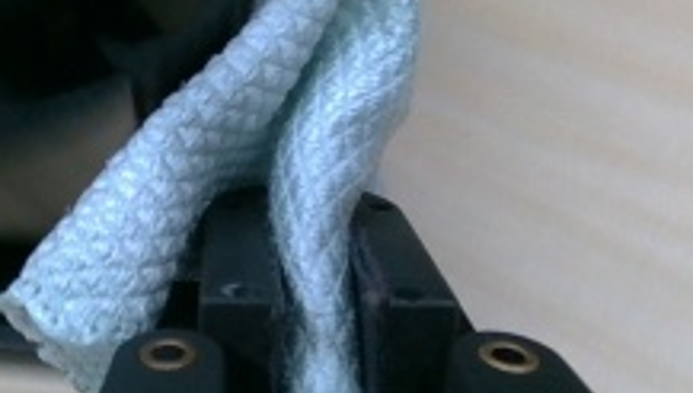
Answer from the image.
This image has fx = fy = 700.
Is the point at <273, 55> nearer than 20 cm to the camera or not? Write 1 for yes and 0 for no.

1

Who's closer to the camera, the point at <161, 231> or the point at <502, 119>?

The point at <161, 231>.

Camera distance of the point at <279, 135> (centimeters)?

9.9 cm.

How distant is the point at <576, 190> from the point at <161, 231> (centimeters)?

13.2 cm.

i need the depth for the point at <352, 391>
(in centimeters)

8.1 cm.

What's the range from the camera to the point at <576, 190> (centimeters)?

19.1 cm.

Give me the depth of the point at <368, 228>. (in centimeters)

9.2 cm.

